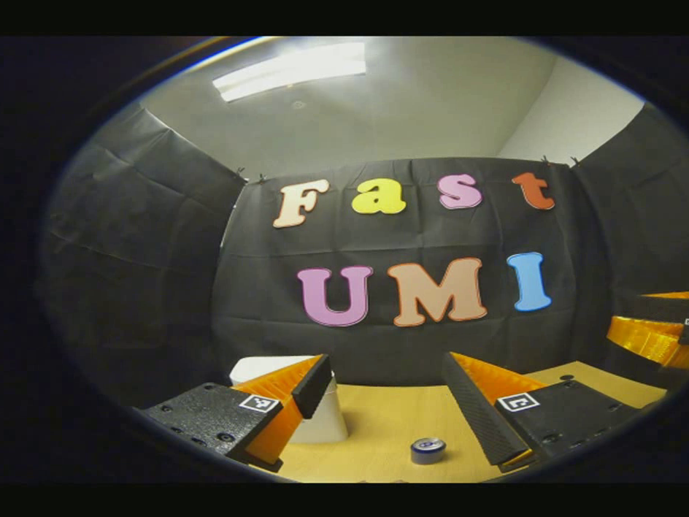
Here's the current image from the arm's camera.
Quick one: depth of point (x=337, y=412)? Round it. 36 centimeters
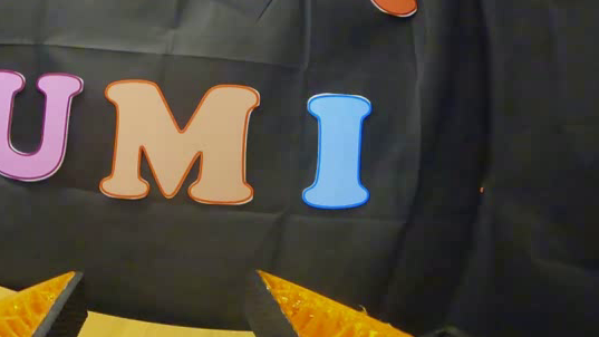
Quick one: depth of point (x=376, y=275)? Round it. 92 centimeters
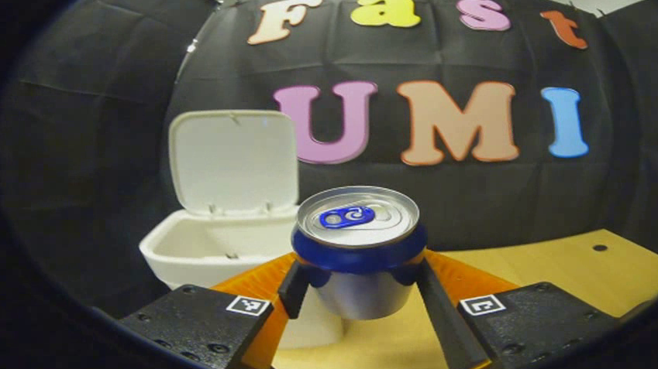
Quick one: depth of point (x=378, y=5)? Round it. 61 centimeters
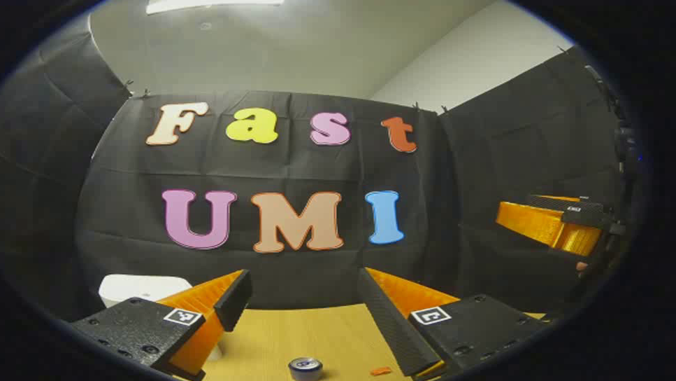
Quick one: depth of point (x=317, y=110)? Round it. 102 centimeters
